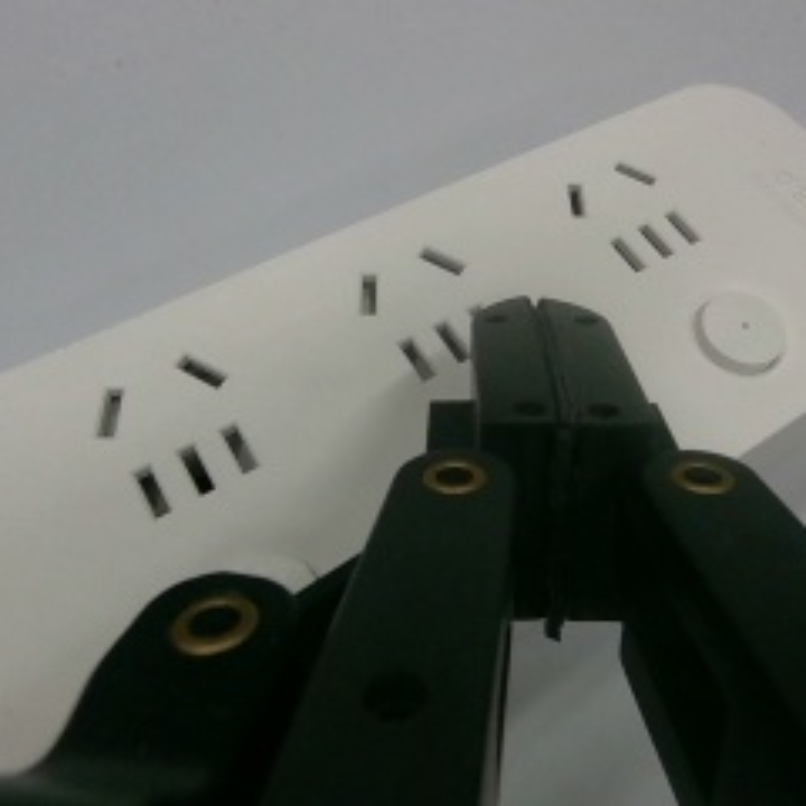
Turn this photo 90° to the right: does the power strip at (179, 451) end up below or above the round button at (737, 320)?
above
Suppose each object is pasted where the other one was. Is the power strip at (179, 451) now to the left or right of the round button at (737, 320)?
right
